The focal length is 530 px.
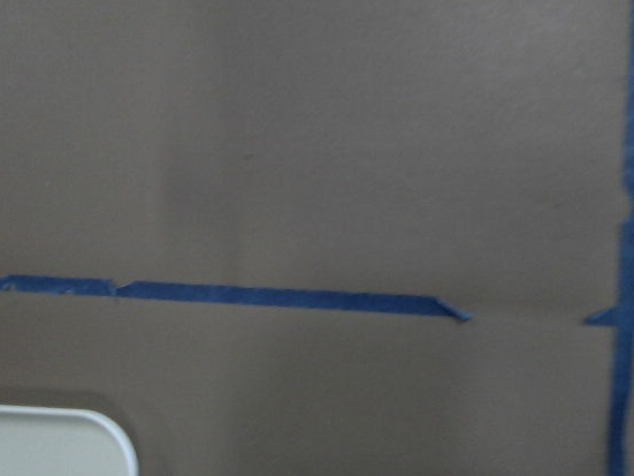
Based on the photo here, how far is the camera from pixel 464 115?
0.816ft

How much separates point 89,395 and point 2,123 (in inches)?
6.40

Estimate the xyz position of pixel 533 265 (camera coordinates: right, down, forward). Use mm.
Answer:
(98, 13, 240)

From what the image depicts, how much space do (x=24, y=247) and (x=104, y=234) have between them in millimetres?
51

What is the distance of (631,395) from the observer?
0.226 m

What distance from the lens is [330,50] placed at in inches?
10.40

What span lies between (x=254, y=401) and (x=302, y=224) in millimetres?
92

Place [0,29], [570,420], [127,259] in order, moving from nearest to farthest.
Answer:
[570,420], [127,259], [0,29]

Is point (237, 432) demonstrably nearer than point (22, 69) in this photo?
Yes

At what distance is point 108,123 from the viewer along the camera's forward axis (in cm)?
29.1

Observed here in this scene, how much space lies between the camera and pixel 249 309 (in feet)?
0.882

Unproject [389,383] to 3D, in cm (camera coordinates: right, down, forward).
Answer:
(3.5, 6.9, 25.2)

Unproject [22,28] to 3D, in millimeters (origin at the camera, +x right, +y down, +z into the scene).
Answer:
(-168, -120, 306)

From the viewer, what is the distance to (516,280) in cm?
24.1

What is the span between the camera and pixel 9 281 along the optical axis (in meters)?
0.301

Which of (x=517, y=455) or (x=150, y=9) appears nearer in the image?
(x=517, y=455)

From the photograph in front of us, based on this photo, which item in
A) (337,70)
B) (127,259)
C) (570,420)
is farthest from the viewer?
(127,259)

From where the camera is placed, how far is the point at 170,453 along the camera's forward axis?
274 mm

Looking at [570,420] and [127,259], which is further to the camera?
[127,259]

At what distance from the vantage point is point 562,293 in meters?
0.236

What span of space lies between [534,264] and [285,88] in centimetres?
14.7

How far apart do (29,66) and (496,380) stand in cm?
30.1

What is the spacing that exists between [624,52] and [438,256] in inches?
4.75
